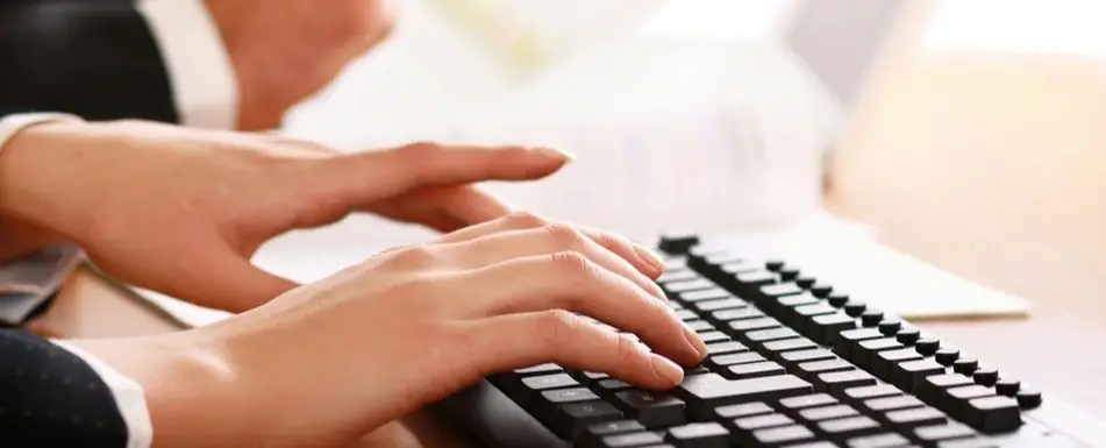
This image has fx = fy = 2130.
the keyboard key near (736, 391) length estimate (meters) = 0.04
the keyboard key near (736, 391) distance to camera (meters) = 0.55
